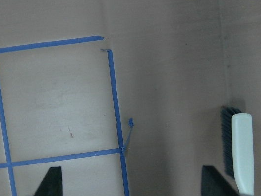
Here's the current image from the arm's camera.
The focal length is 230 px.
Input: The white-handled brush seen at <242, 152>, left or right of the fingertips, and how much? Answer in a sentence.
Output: The left/right gap between the gripper fingers and the white-handled brush seen at <242, 152> measures 225mm to the right.
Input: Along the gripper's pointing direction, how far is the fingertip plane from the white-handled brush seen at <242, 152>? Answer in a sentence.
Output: Measured along the approach axis, the fingertips are short of the white-handled brush seen at <242, 152> by 264mm.
